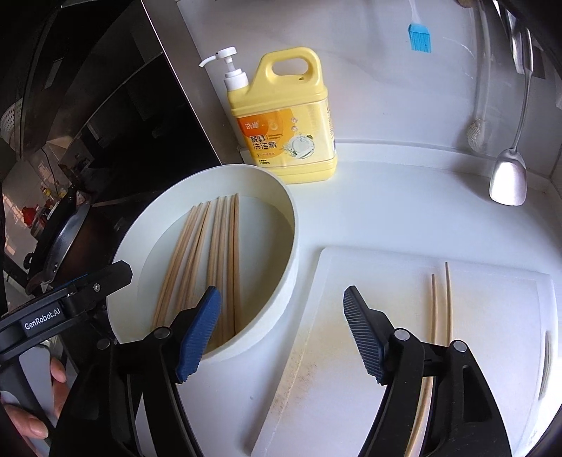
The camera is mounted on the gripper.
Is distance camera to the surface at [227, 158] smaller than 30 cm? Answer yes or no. no
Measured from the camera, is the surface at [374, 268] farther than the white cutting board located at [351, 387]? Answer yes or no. yes
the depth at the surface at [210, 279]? 25.6 cm
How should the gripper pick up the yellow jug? Grip it by the handle on top and keep it upright so nothing spills.
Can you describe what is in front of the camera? A kitchen counter is seen past a black gripper that reaches in from the bottom and left. On the counter are a white bowl-shaped container holding several wooden chopsticks, a white board with more chopsticks on it, and a yellow jug with a pump bottle behind it. A metal utensil hangs against the wall on the right, and dark kitchen equipment is on the left.
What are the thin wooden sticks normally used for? Picking up food when eating or cooking.
